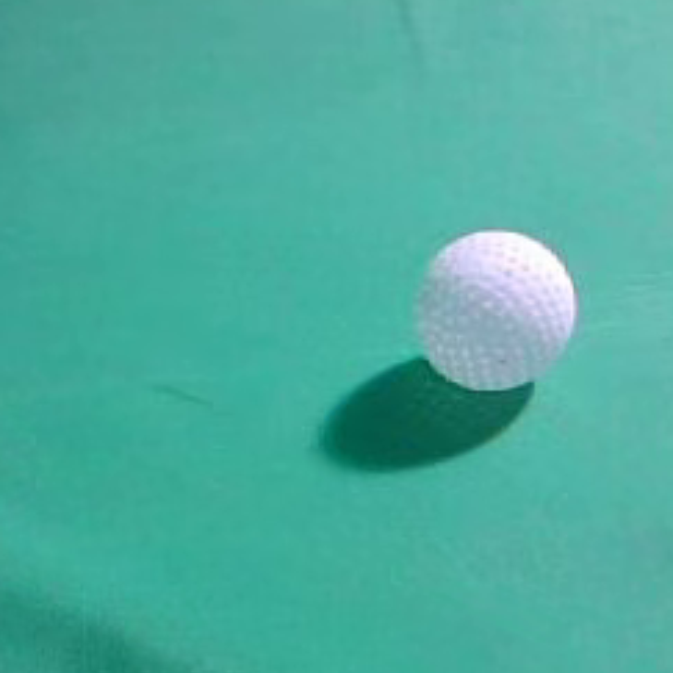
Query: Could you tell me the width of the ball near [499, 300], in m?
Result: I'd put it at 0.036 metres.
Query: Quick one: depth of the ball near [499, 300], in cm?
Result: About 31.8 centimetres from the camera.
